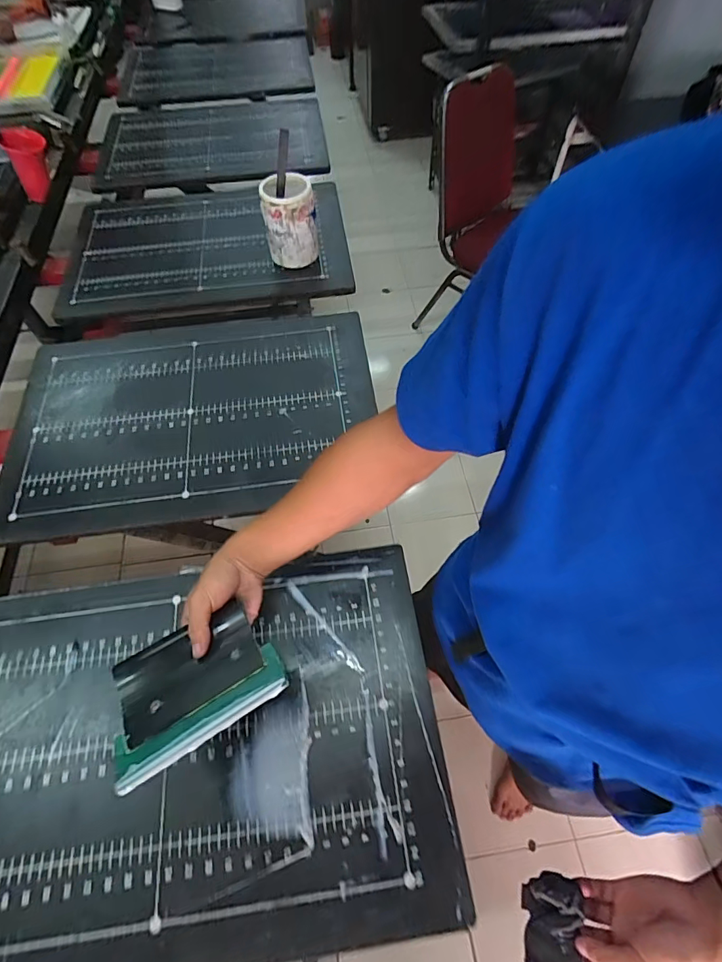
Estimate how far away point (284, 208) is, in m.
0.864
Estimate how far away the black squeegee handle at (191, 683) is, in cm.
47.0
